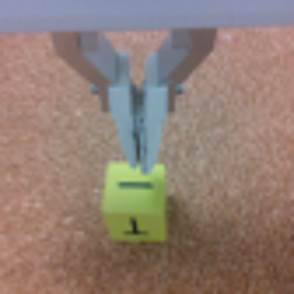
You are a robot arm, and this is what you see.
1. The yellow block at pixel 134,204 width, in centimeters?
Approximately 3.5 centimeters.
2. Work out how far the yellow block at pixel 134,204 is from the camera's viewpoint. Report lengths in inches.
Approximately 8.0 inches.
